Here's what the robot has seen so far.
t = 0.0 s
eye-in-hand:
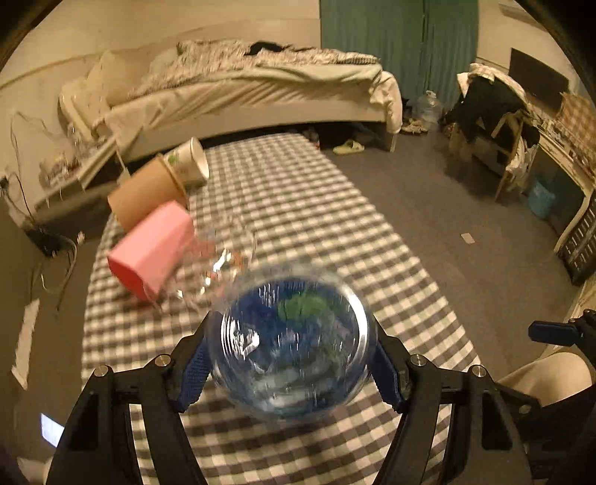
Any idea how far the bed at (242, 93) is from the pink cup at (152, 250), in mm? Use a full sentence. Measured in 3D, the distance from the bed at (242, 93) to the pink cup at (152, 250) is 1221 millimeters.
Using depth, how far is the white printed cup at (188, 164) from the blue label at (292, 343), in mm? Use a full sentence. A straight line from the white printed cup at (188, 164) to the blue label at (292, 343) would be 299 millimeters long.
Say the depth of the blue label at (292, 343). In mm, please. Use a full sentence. The distance between the lens and the blue label at (292, 343) is 95 millimeters.
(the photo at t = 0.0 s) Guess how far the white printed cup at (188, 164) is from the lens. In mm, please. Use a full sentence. Looking through the camera, the white printed cup at (188, 164) is about 292 millimeters away.
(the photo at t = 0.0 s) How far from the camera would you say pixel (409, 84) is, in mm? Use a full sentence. Pixel (409, 84) lies at roughly 2213 millimeters from the camera.
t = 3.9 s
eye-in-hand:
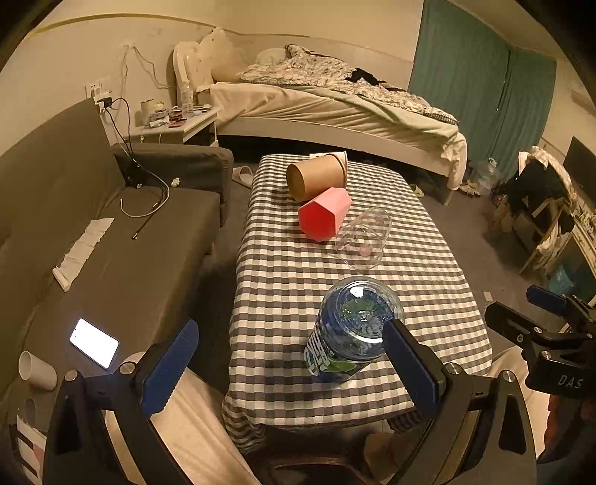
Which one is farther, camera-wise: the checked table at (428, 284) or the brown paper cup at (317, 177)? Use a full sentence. Looking at the checked table at (428, 284) and the brown paper cup at (317, 177), the one further back is the brown paper cup.
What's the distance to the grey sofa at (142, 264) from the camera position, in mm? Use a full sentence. Seen from the camera, the grey sofa at (142, 264) lies at a depth of 541 millimeters.
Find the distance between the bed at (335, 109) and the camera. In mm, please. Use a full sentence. Seen from the camera, the bed at (335, 109) lies at a depth of 1196 millimeters.
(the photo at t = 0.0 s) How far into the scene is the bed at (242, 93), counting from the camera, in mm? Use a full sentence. Relative to the camera, the bed at (242, 93) sits at a depth of 1016 millimeters.
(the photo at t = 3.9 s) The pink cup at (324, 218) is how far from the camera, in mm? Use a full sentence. The estimated depth of the pink cup at (324, 218) from the camera is 332 millimeters.
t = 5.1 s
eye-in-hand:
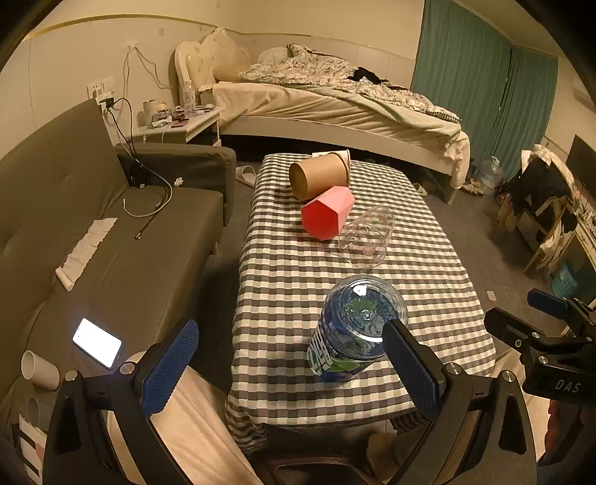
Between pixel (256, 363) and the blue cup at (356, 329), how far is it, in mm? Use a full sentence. Taking depth into account, the blue cup at (356, 329) and pixel (256, 363) are 128 millimeters apart.
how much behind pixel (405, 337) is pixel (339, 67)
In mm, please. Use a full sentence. The distance from the camera to pixel (339, 67) exceeds that to pixel (405, 337) by 1300 millimeters.
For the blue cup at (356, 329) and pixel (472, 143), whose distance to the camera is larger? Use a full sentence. For the blue cup at (356, 329) versus pixel (472, 143), the deeper object is pixel (472, 143).
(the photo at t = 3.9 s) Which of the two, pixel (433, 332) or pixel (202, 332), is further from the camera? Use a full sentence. When pixel (433, 332) and pixel (202, 332) are compared by camera distance, the farther is pixel (202, 332).
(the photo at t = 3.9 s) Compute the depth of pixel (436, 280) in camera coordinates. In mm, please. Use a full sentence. Pixel (436, 280) sits 331 millimeters from the camera.
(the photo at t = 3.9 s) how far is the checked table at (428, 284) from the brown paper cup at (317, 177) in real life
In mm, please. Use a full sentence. The actual distance between the brown paper cup at (317, 177) and the checked table at (428, 284) is close to 263 millimeters.
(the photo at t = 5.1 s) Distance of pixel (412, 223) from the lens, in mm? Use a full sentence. Pixel (412, 223) has a depth from the camera of 420 millimeters.
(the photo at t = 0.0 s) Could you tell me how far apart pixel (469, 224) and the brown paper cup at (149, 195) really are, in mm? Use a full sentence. A straight line from pixel (469, 224) to the brown paper cup at (149, 195) would be 1398 millimeters long.
